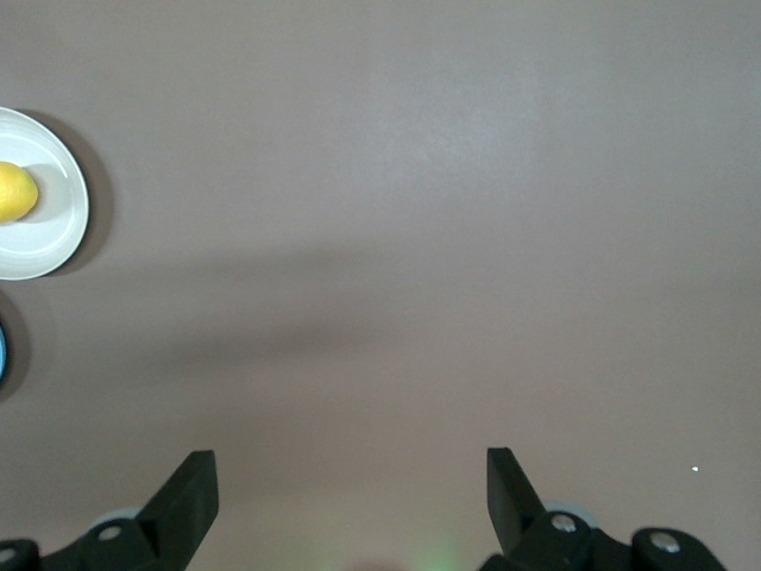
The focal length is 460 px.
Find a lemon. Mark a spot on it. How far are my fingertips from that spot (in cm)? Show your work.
Where the fingertips would meet: at (353, 455), depth ≈ 16.4 cm
Lemon: at (19, 193), depth ≈ 51.9 cm
Forward = object depth - fingertip depth = 51.9 - 16.4 = 35.5 cm
Right of the fingertips ≈ -40.3 cm
Down from the fingertips ≈ -16.7 cm
Distance = sqrt(forward^2 + right^2 + down^2) = sqrt(35.5^2 + (-40.3)^2 + (-16.7)^2) = 56.2 cm
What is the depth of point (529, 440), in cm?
64.3
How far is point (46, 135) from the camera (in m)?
0.532
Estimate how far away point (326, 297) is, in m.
0.595
